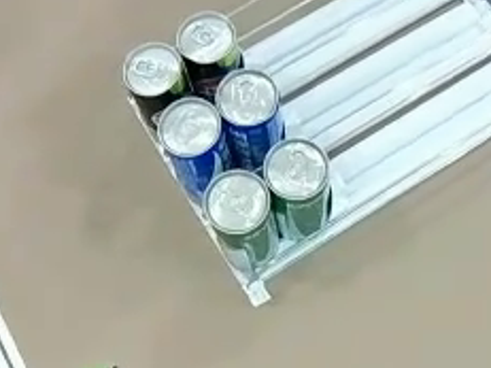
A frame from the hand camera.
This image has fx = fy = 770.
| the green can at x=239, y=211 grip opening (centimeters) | 5 |
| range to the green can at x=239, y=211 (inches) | 23 |
